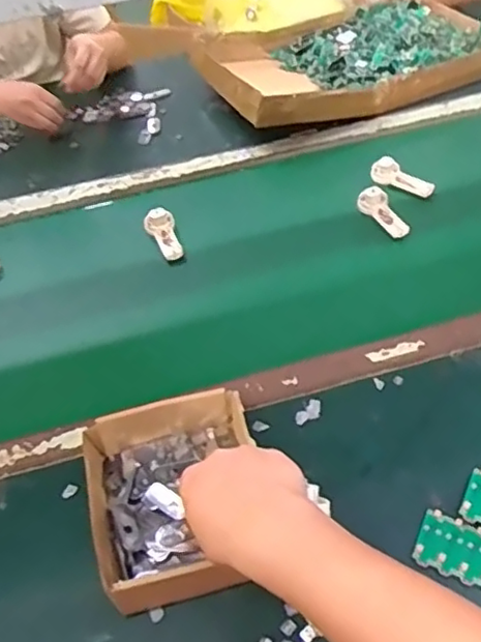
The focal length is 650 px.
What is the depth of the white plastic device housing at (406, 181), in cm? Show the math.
Opposite edges: (373, 163), (428, 197)
Physical size ≈ 9.0 cm
Size in pixels = √((428 - 373)² + (197 - 163)²) = 65 px
Depth = focal length × physical size / size in pixels = 650 × 9.0 / 65 = 90.0 cm
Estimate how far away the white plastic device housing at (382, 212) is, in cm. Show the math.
Opposite edges: (361, 192), (409, 232)
Physical size ≈ 8.3 cm
Size in pixels = √((409 - 361)² + (232 - 192)²) = 62 px
Depth = focal length × physical size / size in pixels = 650 × 8.3 / 62 = 87.0 cm
